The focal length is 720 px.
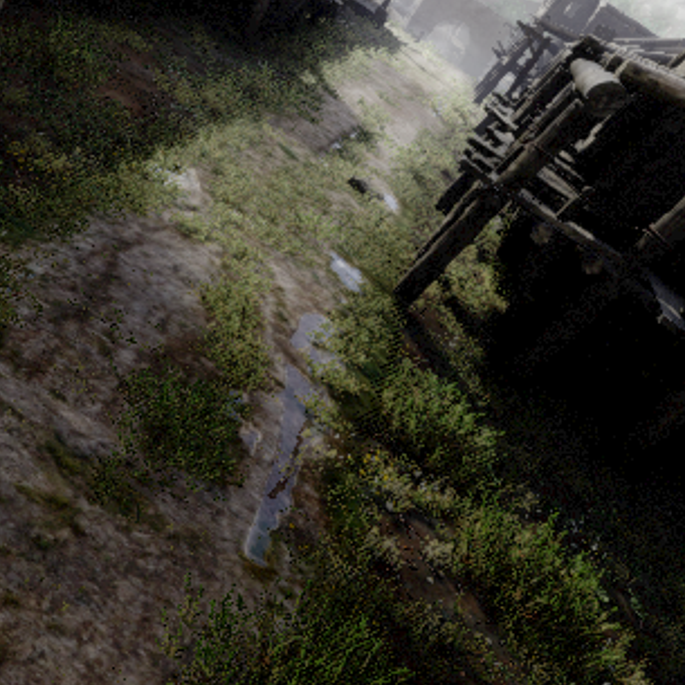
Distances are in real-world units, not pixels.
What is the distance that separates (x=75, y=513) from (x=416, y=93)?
86.9 ft

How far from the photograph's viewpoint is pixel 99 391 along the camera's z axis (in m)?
6.68

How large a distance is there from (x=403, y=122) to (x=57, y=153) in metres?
15.3

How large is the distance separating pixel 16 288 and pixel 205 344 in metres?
2.07

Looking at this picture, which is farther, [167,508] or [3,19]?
[3,19]

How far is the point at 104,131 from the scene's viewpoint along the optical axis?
11297 mm

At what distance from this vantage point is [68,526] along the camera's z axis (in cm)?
544

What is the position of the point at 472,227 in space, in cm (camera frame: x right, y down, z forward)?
(219, -199, 1193)

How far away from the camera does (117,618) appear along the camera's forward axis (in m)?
5.10

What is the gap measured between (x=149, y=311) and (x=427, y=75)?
30190mm

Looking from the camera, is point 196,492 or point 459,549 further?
point 459,549

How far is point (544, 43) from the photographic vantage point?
26492mm

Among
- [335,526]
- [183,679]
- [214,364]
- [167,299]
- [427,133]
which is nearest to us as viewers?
[183,679]

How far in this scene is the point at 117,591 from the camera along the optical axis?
5255 millimetres

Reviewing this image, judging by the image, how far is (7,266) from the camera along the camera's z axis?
7.24 m

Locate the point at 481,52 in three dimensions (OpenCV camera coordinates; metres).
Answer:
(11.74, -24.67, 58.10)

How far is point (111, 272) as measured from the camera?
817 cm

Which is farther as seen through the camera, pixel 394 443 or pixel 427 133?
pixel 427 133

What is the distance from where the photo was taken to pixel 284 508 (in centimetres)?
689

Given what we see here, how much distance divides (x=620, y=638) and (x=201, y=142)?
10181 mm

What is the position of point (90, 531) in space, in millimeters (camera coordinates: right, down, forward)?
(-1858, 1349, 5513)

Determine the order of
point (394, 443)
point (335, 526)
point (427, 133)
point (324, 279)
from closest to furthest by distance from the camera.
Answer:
point (335, 526) → point (394, 443) → point (324, 279) → point (427, 133)

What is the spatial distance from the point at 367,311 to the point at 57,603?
7.07 meters
